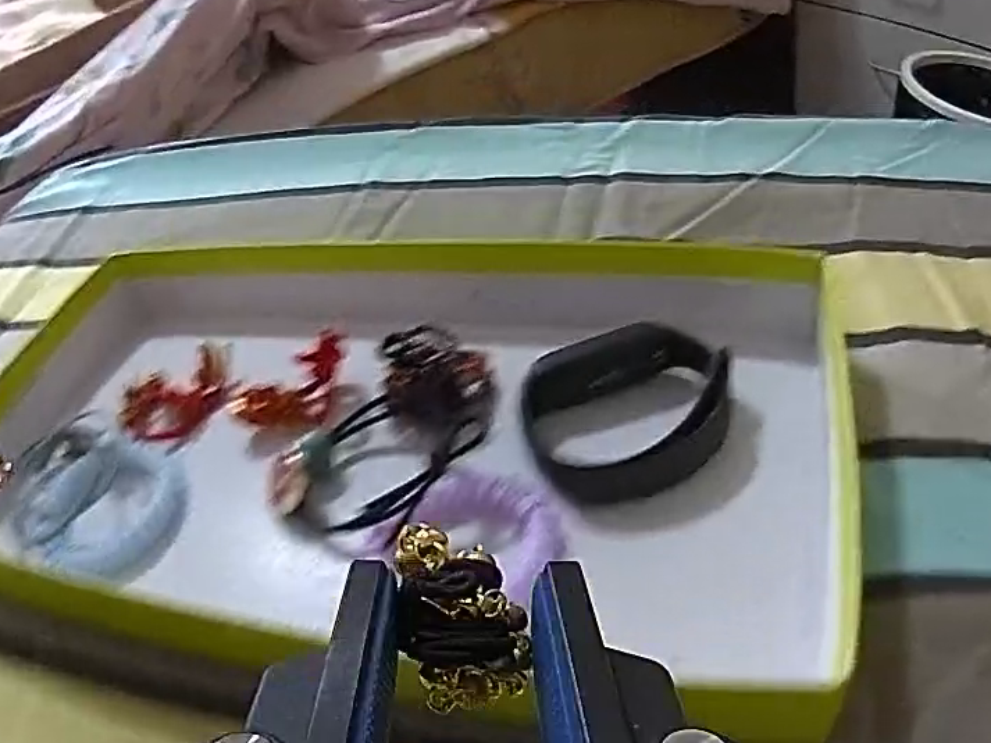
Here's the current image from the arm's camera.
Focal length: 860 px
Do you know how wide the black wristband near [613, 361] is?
About 2.4 in

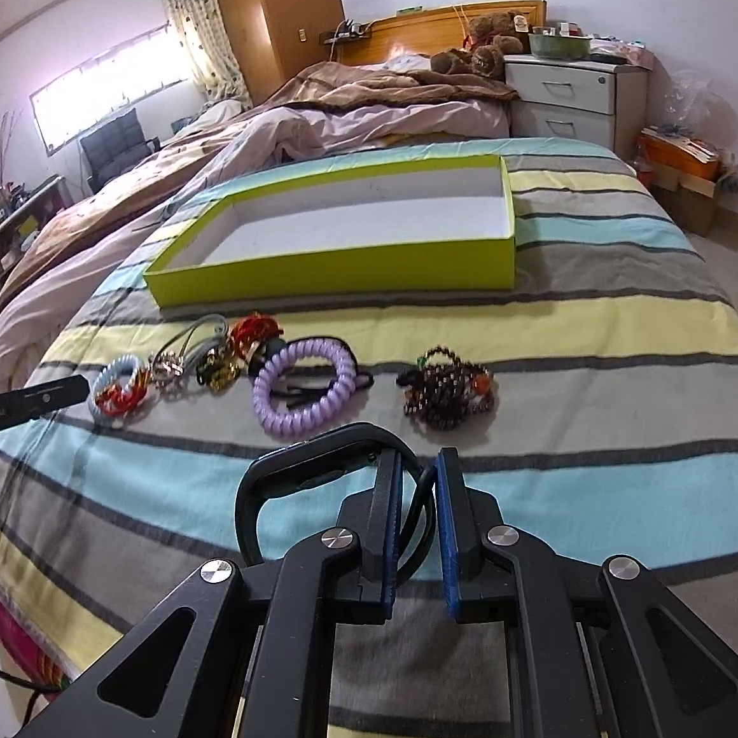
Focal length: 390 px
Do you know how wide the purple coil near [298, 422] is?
About 2.1 in

